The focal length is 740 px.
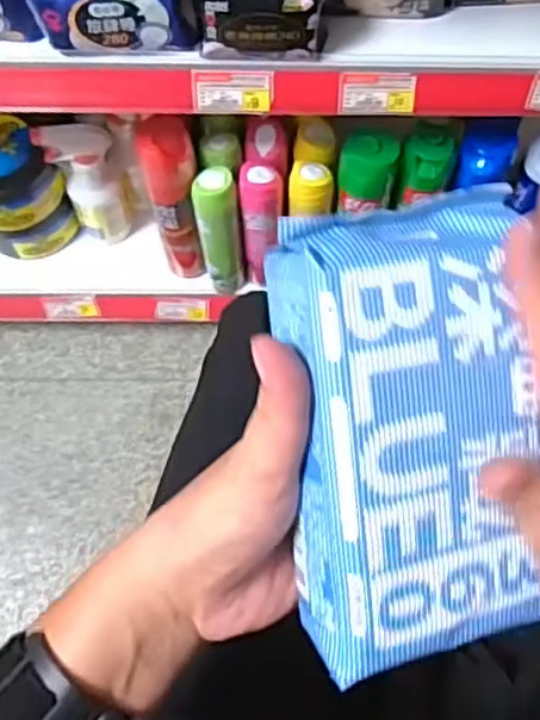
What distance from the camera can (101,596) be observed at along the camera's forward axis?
0.296m

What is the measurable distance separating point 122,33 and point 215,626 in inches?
19.97

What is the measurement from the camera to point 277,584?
0.999 feet

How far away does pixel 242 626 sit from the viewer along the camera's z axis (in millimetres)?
300

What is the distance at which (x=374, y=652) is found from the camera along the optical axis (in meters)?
0.267

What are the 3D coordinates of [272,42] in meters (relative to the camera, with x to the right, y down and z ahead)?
(0.002, -0.275, 0.618)

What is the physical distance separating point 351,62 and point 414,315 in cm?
47.5

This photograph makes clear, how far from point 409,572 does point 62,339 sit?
3.001ft

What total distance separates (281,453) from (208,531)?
41mm

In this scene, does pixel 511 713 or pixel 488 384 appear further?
pixel 511 713

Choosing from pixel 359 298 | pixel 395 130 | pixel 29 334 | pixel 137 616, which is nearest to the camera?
pixel 359 298

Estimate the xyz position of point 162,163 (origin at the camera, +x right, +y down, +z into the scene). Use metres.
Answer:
(-0.115, -0.211, 0.785)

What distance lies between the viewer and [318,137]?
80.8cm

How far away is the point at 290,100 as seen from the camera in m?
0.659

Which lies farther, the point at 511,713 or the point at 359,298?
the point at 511,713

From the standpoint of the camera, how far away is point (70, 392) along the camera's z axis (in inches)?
41.56

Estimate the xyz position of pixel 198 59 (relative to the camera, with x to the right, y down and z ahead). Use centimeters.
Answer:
(-6.4, -27.0, 64.6)

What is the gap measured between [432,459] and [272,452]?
0.055 m

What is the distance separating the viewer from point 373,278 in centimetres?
24.0

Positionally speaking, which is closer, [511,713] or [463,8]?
[511,713]

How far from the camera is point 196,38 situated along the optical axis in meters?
0.638

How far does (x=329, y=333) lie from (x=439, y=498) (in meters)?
0.073

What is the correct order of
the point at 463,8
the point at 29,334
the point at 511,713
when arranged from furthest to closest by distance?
the point at 29,334, the point at 463,8, the point at 511,713
